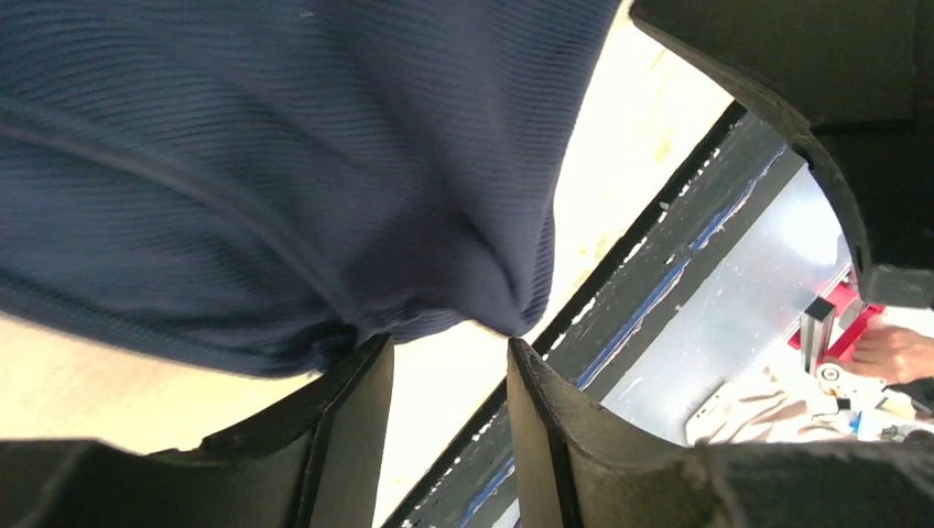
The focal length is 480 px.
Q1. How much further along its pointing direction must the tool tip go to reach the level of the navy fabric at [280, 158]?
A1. 0.017 m.

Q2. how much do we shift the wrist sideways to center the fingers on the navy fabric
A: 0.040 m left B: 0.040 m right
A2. A

